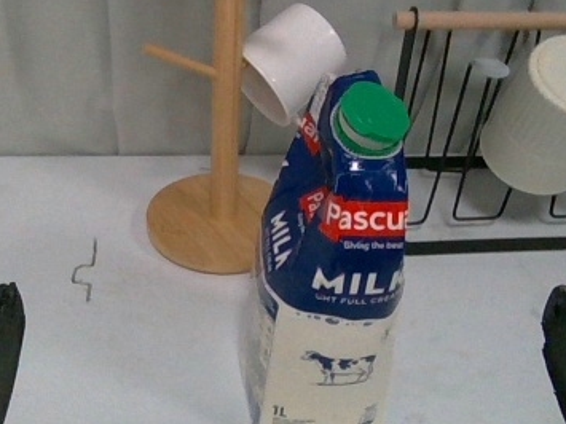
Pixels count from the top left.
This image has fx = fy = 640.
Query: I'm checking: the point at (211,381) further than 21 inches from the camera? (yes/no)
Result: No.
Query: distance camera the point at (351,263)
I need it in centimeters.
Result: The depth is 28.9 centimeters.
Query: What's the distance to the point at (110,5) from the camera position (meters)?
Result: Roughly 0.480 meters from the viewpoint.
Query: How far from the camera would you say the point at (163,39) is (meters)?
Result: The depth is 0.511 meters.
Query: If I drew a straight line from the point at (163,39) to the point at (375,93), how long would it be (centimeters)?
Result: About 29.1 centimeters.
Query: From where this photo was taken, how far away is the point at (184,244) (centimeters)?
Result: It's about 49.2 centimeters away.
